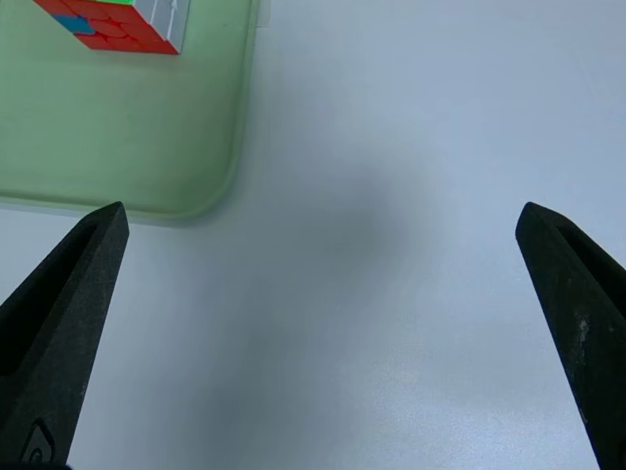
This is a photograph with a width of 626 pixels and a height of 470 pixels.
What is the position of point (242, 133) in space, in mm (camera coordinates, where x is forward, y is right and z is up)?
(267, -38, 53)

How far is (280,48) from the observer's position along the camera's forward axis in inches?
10.68

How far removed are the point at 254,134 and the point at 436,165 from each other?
0.093 meters

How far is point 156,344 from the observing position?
0.263 m

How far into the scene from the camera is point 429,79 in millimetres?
262

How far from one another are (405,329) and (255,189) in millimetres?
103

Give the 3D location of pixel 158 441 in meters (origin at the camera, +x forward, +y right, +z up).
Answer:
(0.258, -0.080, -0.107)

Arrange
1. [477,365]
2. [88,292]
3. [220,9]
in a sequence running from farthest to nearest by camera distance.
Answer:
[220,9], [477,365], [88,292]

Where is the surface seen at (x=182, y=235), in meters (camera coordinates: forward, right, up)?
(0.267, -0.069, 0.000)

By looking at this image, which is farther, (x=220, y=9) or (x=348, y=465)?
(x=220, y=9)

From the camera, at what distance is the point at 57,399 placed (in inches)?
3.08

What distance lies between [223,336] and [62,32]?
7.71 inches

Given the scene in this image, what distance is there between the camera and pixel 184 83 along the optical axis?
0.897 feet

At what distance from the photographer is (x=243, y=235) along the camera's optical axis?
263 mm

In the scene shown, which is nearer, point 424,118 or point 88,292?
point 88,292

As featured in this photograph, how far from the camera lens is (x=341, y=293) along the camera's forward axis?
25.6 cm

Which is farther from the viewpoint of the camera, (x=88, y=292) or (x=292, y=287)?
(x=292, y=287)

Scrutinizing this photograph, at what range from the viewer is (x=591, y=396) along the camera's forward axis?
3.56 inches

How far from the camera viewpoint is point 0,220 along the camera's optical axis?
0.912ft

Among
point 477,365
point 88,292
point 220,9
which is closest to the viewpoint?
point 88,292

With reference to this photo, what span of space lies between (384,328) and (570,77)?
0.492 feet

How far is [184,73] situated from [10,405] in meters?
0.239

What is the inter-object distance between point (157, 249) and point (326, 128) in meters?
0.109
